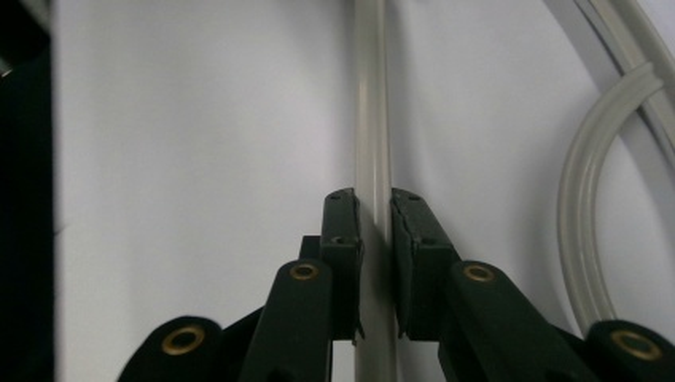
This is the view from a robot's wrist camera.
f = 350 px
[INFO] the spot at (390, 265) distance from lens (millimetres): 90
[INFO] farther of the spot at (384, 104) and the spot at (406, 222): spot at (384, 104)
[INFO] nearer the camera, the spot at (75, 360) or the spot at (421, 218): spot at (421, 218)
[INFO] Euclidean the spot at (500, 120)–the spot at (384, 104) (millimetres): 46
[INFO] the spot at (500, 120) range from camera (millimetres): 124
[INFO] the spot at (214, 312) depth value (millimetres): 118
